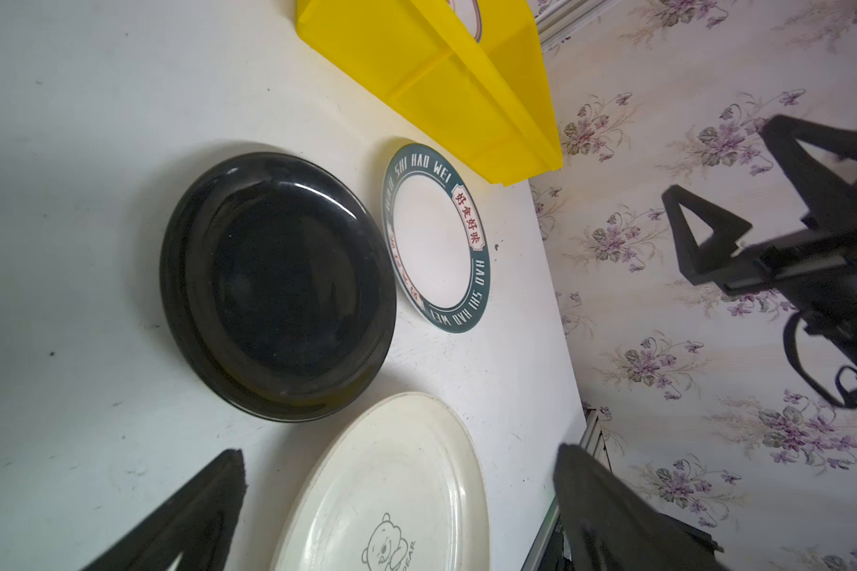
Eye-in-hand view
Operator: Horizontal alignment with the lettered plate at (432, 222) requires moving which way, left or right?
Robot: Right
Operator: For the fingers to point straight at the cream bear plate at (388, 510), how much horizontal and vertical travel is needed?
Robot: 9 millimetres to the left / 147 millimetres down
Operator: does the gripper need to shift left to line up with the black plate at (280, 290)
Yes or no?
Robot: Yes
Operator: how far is the cream bear plate at (388, 510) in front of gripper along the direction its pointing
Robot: About 73 millimetres
Operator: The black plate at (280, 290): how far in front of the fingers, along the direction the hand points?
Robot: About 110 millimetres
